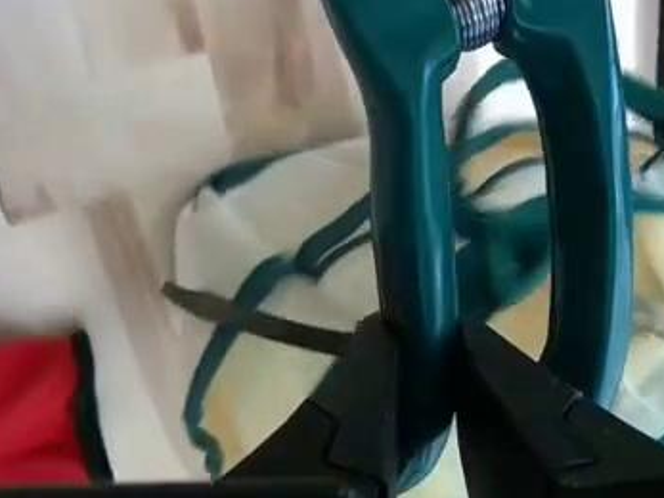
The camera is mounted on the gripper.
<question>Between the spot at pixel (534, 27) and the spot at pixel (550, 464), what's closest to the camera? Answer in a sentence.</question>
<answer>When the spot at pixel (534, 27) and the spot at pixel (550, 464) are compared by distance to the camera, the closer is the spot at pixel (550, 464).</answer>
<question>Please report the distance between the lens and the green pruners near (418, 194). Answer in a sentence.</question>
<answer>Measured from the camera, the green pruners near (418, 194) are 96mm away.</answer>
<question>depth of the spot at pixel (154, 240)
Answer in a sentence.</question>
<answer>Measured from the camera, the spot at pixel (154, 240) is 259mm away.</answer>
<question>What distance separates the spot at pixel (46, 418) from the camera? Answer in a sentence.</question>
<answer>Measured from the camera, the spot at pixel (46, 418) is 246mm away.</answer>
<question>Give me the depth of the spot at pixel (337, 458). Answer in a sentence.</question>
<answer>The photo places the spot at pixel (337, 458) at a depth of 61mm.</answer>
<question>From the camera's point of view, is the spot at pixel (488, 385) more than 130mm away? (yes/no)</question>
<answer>No.</answer>
